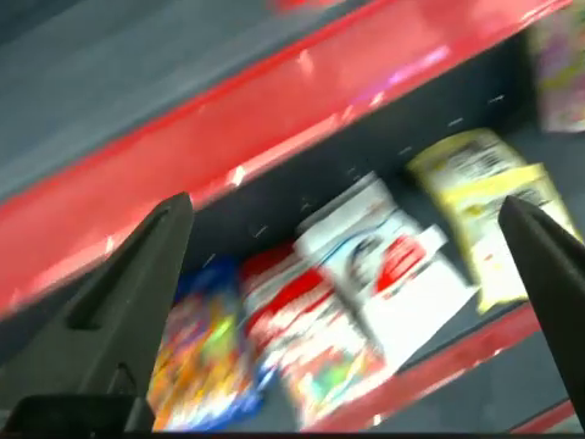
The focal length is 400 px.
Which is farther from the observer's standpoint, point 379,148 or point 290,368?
point 379,148

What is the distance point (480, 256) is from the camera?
1.605 feet

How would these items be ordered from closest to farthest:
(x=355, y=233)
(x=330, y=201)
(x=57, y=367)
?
(x=57, y=367)
(x=355, y=233)
(x=330, y=201)

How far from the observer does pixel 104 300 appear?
89 millimetres

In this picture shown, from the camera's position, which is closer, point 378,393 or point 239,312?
point 378,393

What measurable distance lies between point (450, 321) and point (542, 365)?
0.439 meters

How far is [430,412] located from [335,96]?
787mm

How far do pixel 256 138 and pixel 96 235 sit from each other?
0.275 feet

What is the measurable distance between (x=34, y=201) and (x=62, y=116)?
56mm

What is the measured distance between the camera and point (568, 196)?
522 mm

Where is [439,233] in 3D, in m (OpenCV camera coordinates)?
(0.208, 0.020, 0.552)

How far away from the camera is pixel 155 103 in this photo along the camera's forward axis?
178 millimetres

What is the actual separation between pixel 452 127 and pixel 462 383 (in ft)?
1.661

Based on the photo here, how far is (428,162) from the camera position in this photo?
2.059 ft

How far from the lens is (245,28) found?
0.195 m

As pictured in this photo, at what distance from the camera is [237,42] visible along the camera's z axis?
0.188m

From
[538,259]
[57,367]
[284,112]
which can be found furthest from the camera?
[284,112]

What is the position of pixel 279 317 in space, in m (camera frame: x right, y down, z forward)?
(-0.015, 0.128, 0.520)

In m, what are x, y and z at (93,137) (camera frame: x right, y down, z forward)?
(-0.086, -0.036, 0.180)

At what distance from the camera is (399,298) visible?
490 millimetres

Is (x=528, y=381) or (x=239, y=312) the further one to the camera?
(x=528, y=381)

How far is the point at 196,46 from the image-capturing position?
204mm

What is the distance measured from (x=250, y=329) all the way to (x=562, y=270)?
0.490 m
